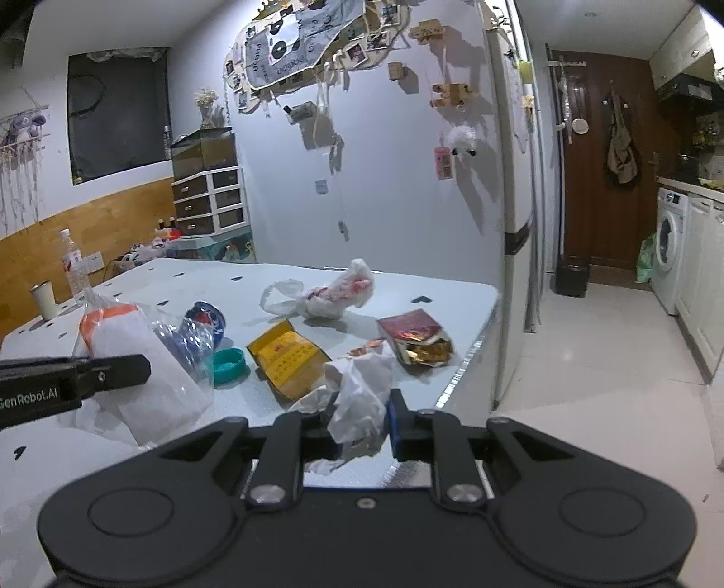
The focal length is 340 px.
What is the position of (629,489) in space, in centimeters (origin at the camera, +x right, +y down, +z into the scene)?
(5.2, 3.5, 4.5)

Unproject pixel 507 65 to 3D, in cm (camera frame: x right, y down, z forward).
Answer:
(42.8, -77.8, 77.3)

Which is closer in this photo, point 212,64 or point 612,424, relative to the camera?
point 612,424

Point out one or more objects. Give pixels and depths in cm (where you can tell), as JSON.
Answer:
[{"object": "door", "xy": [602, 158], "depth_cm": 209.5}, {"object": "yellow box", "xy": [290, 358], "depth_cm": 30.2}, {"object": "washing machine", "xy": [670, 253]}, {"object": "dark red carton", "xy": [412, 335], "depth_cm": 33.3}, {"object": "white-and-red plastic bag", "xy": [335, 294], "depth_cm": 40.2}, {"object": "small black bin", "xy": [573, 278], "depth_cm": 206.6}]

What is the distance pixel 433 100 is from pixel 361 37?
1.184ft

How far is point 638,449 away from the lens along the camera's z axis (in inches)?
34.79

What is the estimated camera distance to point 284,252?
57.52 inches

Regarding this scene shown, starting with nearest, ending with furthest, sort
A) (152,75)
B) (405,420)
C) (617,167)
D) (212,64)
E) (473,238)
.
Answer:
(405,420) → (473,238) → (212,64) → (152,75) → (617,167)

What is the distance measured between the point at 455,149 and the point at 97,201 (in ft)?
5.50

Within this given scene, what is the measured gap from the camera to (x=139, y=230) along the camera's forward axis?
1453 mm

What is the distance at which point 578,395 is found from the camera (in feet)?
4.04

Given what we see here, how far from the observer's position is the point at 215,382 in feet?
1.08

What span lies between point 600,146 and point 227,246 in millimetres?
2858

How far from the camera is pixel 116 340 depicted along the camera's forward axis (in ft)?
0.57

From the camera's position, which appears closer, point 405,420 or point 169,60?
point 405,420

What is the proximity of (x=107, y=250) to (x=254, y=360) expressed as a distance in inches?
63.47

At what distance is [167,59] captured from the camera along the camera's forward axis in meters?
1.34

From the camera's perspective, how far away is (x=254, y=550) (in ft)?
0.13
